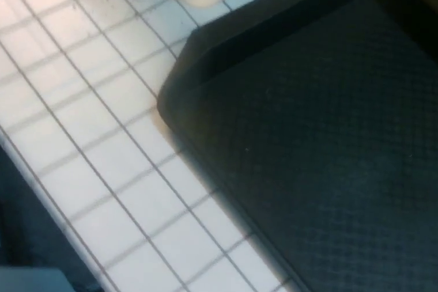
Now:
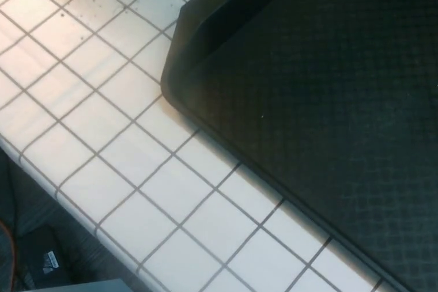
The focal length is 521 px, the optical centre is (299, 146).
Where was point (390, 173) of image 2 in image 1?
[354, 228]
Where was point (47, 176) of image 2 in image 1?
[28, 163]
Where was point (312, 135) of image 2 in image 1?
[290, 177]
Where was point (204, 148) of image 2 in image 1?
[186, 168]
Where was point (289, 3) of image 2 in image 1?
[293, 48]
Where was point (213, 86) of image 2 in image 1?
[207, 110]
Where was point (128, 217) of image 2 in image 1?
[99, 219]
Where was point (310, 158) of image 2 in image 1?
[285, 199]
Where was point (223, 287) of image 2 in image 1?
out of view
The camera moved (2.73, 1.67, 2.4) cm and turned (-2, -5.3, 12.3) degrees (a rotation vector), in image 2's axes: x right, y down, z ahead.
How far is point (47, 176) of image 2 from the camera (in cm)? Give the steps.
In image 1: (28, 163)
Lens distortion: small
Without the rotation = (28, 163) rotated by (2, 5.3, -12.3) degrees = (94, 194)
Disparity in x = 94 - 47 = 47 px
Pixels from centre = 94 - 299 = -205 px
Depth = (focal length × move right - pixels from centre × move ahead) / disparity = (521 × 2.73 - (-205) × 2.4) / 47 = (1422.33 - (-492)) / 47 = 1914.33 / 47 = 40.7 cm
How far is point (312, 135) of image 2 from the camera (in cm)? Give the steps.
In image 1: (290, 177)
Lens distortion: small
Without the rotation = (290, 177) rotated by (2, 5.3, -12.3) degrees = (343, 155)
Disparity in x = 343 - 312 = 31 px
Pixels from centre = 343 - 299 = 44 px
Depth = (focal length × move right - pixels from centre × move ahead) / disparity = (521 × 2.73 - 44 × 2.4) / 31 = (1422.33 - 105.6) / 31 = 1316.73 / 31 = 42.5 cm
